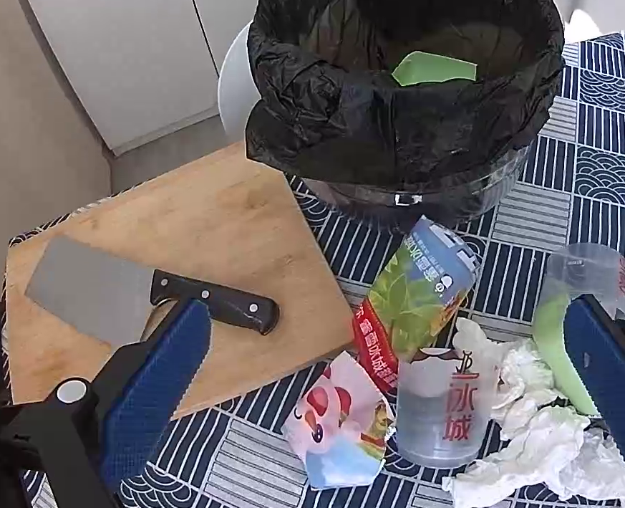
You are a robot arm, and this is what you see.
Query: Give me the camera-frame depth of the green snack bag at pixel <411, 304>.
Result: Approximately 0.299 meters.
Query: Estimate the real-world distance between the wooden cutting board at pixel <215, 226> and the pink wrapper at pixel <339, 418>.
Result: About 0.218 meters apart.
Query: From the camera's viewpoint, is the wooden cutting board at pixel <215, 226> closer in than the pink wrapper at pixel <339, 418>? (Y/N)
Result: N.
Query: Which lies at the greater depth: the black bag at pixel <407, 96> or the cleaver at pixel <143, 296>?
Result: The cleaver is the more distant one.
